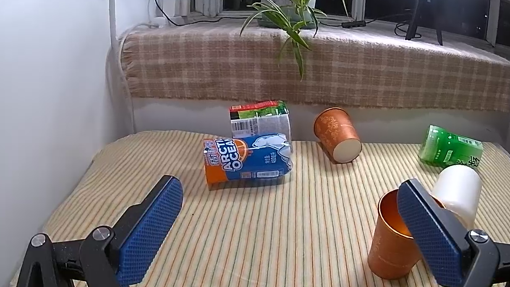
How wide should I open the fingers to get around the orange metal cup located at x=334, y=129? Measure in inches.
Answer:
2.3 inches.
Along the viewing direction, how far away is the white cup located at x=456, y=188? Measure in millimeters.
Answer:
252 millimeters.
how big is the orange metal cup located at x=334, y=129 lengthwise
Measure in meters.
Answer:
0.100 meters.
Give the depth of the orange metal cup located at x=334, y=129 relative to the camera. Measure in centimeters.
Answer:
42.2 centimeters.
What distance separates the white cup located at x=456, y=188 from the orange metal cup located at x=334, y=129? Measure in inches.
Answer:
8.6 inches.
